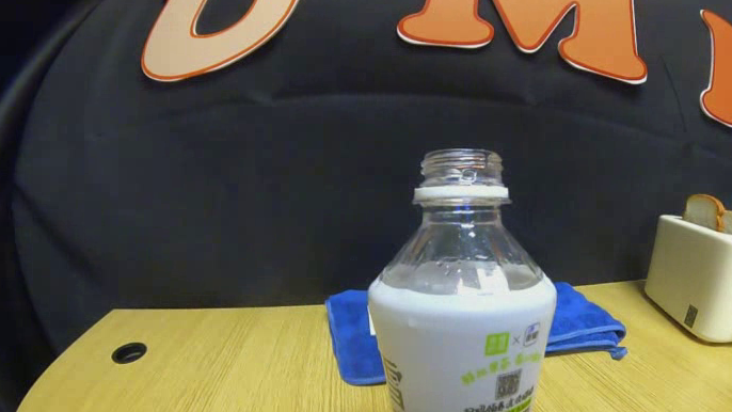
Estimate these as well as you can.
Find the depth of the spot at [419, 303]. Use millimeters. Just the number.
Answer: 77
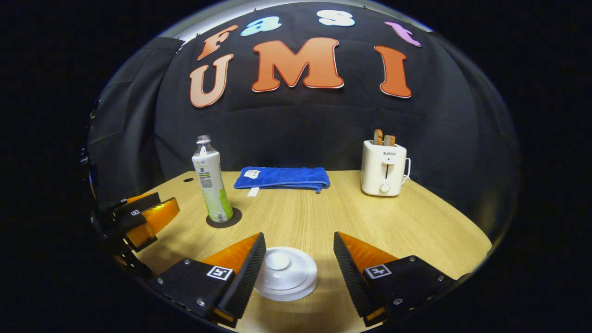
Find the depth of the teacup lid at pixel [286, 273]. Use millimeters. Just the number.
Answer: 122
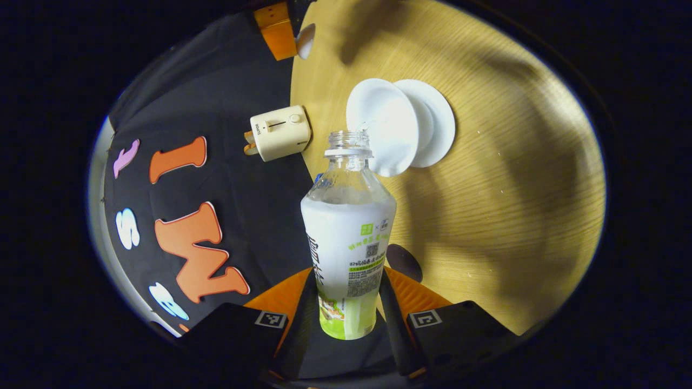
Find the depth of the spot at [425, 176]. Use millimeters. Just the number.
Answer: 187
